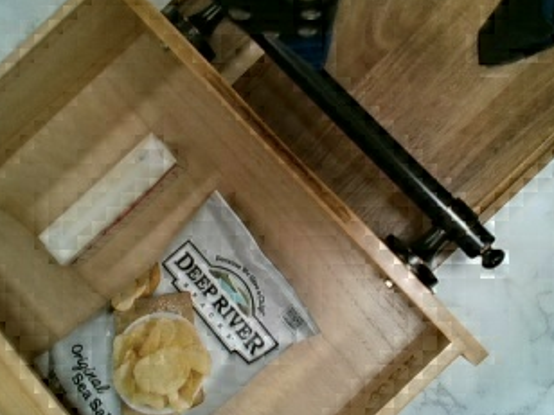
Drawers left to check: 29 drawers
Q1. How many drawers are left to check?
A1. 29 drawers

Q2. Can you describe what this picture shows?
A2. An open wooden drawer with a dark bar handle holds a bag of Deep River chips and a small white box-like object.

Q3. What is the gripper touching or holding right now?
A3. It seems to be at the drawer's dark handle.

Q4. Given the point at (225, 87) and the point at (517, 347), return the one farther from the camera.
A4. The point at (517, 347).

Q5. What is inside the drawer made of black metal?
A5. The drawer is light wood, not black metal.

